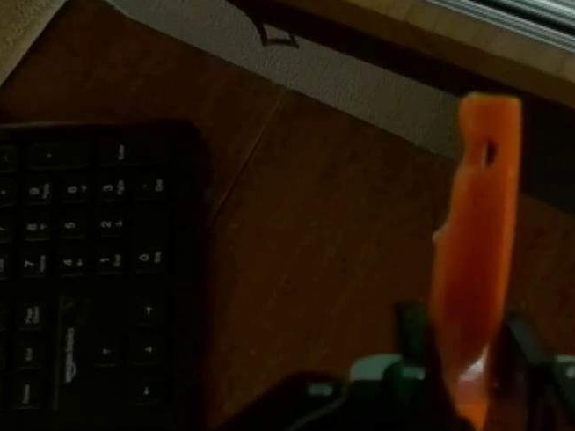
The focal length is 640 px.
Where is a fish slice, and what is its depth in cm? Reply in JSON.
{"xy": [485, 215], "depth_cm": 15.1}
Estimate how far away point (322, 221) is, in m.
0.330
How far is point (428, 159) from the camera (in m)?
0.329
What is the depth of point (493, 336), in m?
0.156
